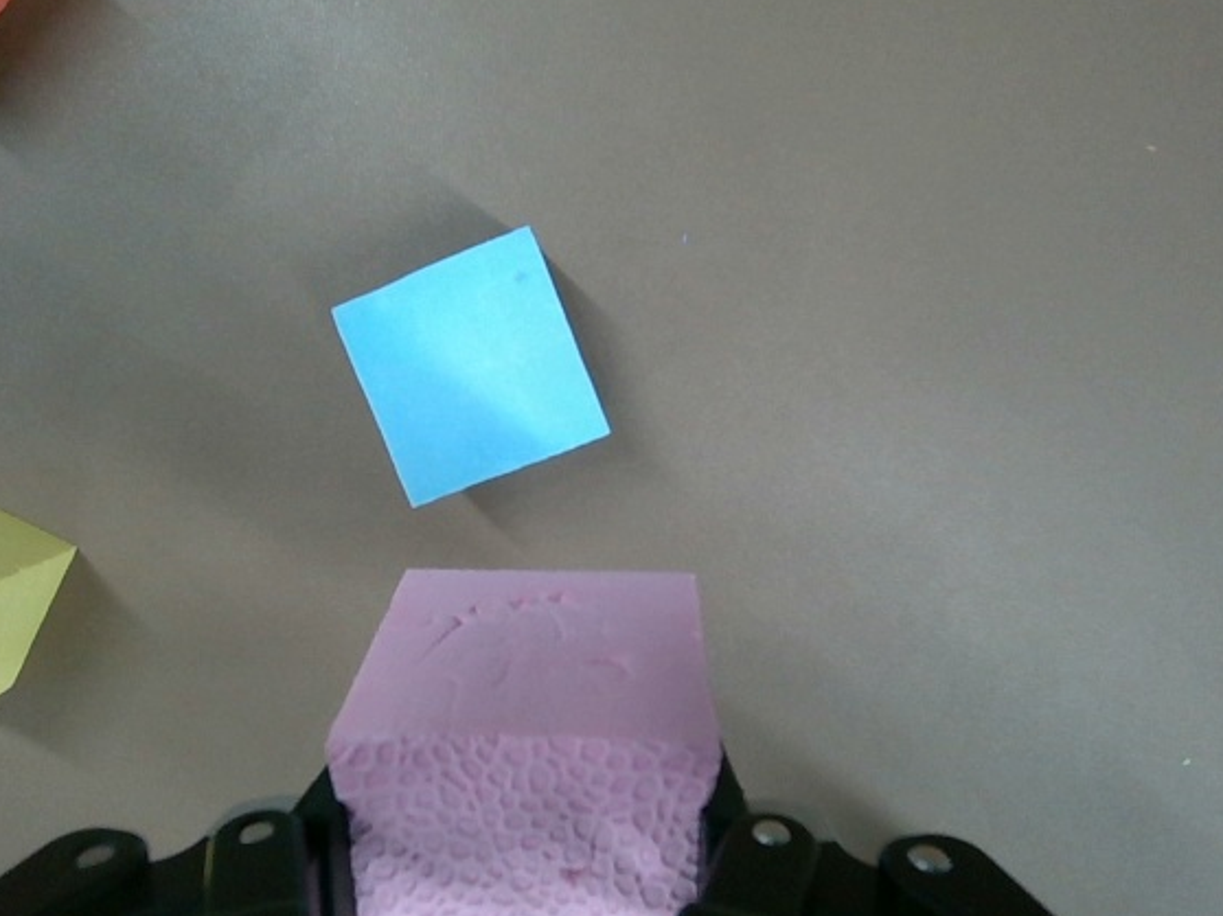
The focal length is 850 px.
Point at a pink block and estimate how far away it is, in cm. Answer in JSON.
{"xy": [527, 730], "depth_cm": 12.4}
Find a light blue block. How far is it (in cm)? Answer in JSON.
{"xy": [463, 351], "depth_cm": 23.4}
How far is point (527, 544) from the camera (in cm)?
30.2
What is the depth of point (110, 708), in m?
0.309
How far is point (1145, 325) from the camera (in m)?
0.292
